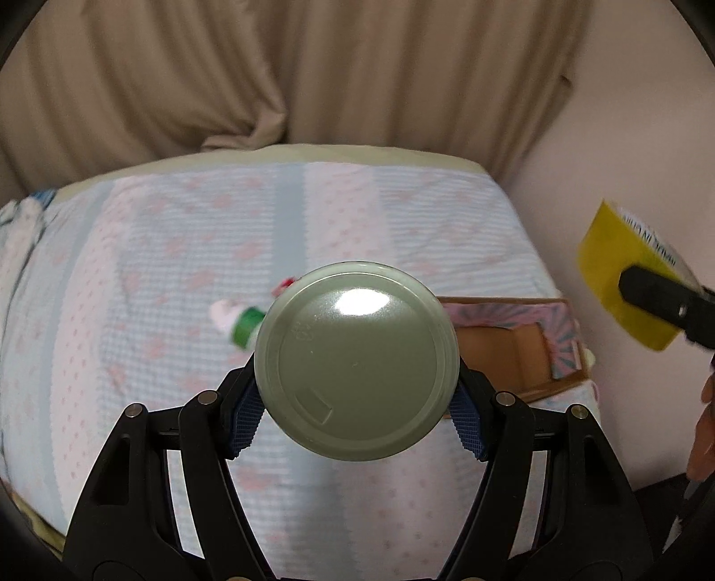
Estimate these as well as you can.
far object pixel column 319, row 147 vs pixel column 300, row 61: pixel column 319, row 147
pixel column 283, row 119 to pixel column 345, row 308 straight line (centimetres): 68.9
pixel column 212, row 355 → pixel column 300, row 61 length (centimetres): 69.1
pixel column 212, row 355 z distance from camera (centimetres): 38.6
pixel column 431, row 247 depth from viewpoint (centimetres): 57.1
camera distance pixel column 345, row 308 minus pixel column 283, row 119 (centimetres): -50.5
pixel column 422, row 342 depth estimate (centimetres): 9.5
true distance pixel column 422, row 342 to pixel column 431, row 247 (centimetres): 50.4
